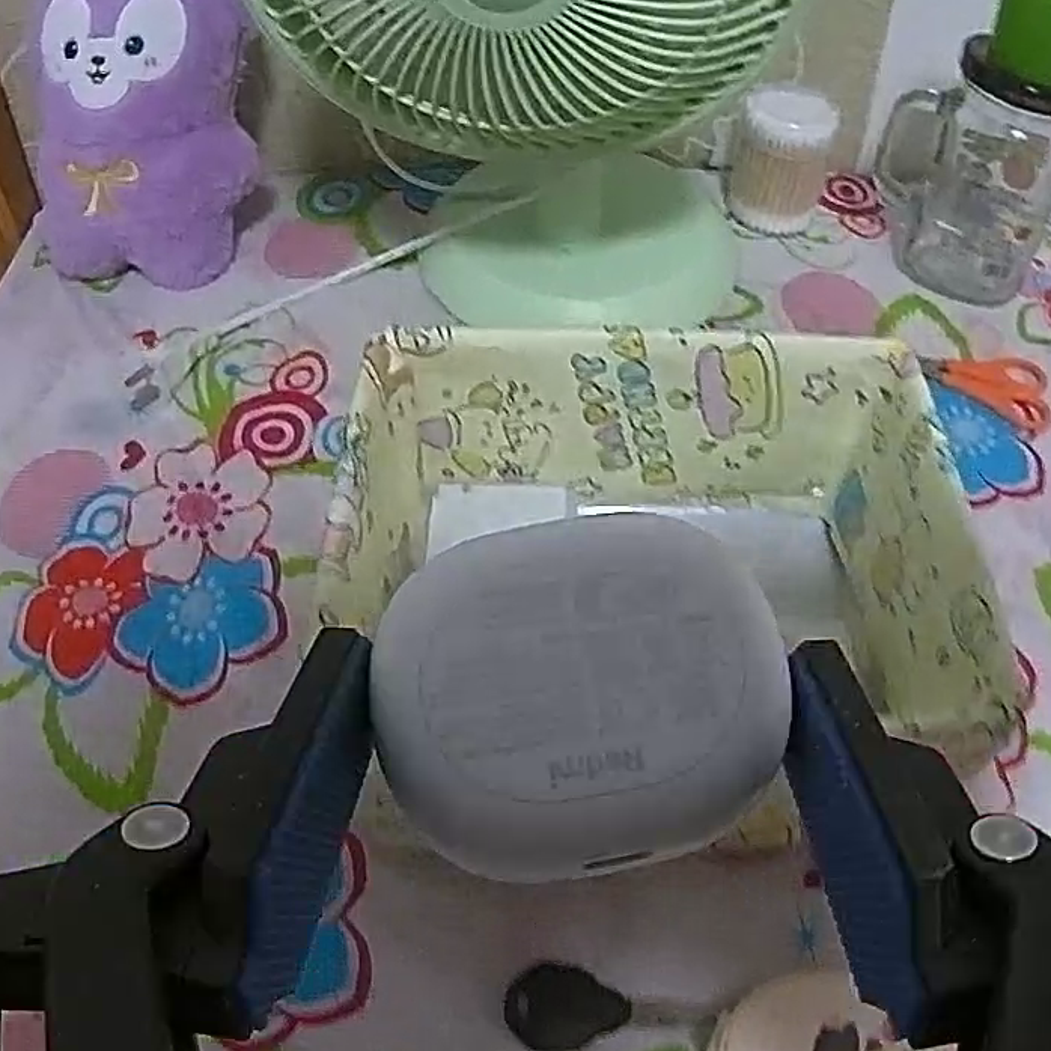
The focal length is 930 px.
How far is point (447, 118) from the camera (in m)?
0.337
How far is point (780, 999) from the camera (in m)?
0.241
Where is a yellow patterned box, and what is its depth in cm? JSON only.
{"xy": [637, 399], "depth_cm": 33.7}
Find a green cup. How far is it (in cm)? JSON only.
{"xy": [1045, 29], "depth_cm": 38.4}
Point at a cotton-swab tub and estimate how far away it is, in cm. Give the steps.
Location: (783, 158)
Edge pixels: (728, 146), (830, 169)
Size in the image = sqrt((830 - 728)^2 + (169 - 146)^2) = 105 px
Actual size: about 6.0 cm
Depth = focal length * actual size / size in the image = 930 * 6.0 / 105 = 53.1 cm
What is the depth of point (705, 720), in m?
0.103
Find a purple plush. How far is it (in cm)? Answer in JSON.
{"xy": [140, 83], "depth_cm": 41.5}
